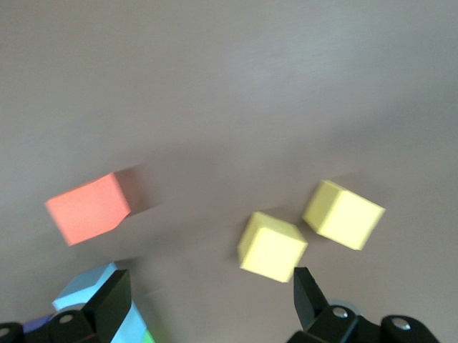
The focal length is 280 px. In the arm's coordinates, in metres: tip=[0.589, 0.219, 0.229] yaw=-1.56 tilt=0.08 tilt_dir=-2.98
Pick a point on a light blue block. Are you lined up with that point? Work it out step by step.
Light blue block: at (84, 285)
Going straight down, the gripper lands at: (219, 182)
Gap right in the picture ≈ -0.180 m
Gap up in the picture ≈ -0.126 m
Picture right, in the arm's axes = (cos(yaw), sin(yaw)) = (cos(-1.56), sin(-1.56)) = (0.011, -1.000)
Picture up, in the arm's axes = (-sin(yaw), cos(yaw)) = (1.000, 0.011)
Move = gap right * picture right + gap up * picture up = -0.180 * (0.011, -1.000) + (-0.126) * (1.000, 0.011) = (-0.128, 0.179) m
Target = tip + move = (0.589, 0.219) + (-0.128, 0.179) = (0.461, 0.398) m
Length of the move = sqrt((-0.128)^2 + 0.179^2) = 0.220 m
Lined up (within 0.02 m)? 0.220 >= 0.02, so no
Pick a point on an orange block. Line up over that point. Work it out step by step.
Orange block: at (88, 211)
Going straight down, the gripper lands at: (219, 182)
Gap right in the picture ≈ -0.156 m
Gap up in the picture ≈ -0.018 m
Picture right, in the arm's axes = (cos(yaw), sin(yaw)) = (cos(-1.56), sin(-1.56)) = (0.011, -1.000)
Picture up, in the arm's axes = (-sin(yaw), cos(yaw)) = (1.000, 0.011)
Move = gap right * picture right + gap up * picture up = -0.156 * (0.011, -1.000) + (-0.018) * (1.000, 0.011) = (-0.020, 0.156) m
Target = tip + move = (0.589, 0.219) + (-0.020, 0.156) = (0.569, 0.375) m
Length of the move = sqrt((-0.020)^2 + 0.156^2) = 0.157 m
Lined up before the move (within 0.02 m)? 0.157 >= 0.02, so no
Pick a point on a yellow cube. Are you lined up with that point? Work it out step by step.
Yellow cube: at (273, 246)
Going straight down, the gripper lands at: (219, 182)
Gap right in the picture ≈ 0.067 m
Gap up in the picture ≈ -0.070 m
Picture right, in the arm's axes = (cos(yaw), sin(yaw)) = (cos(-1.56), sin(-1.56)) = (0.011, -1.000)
Picture up, in the arm's axes = (-sin(yaw), cos(yaw)) = (1.000, 0.011)
Move = gap right * picture right + gap up * picture up = 0.067 * (0.011, -1.000) + (-0.070) * (1.000, 0.011) = (-0.069, -0.068) m
Target = tip + move = (0.589, 0.219) + (-0.069, -0.068) = (0.520, 0.151) m
Length of the move = sqrt((-0.069)^2 + (-0.068)^2) = 0.097 m
Lined up (within 0.02 m)? 0.097 >= 0.02, so no
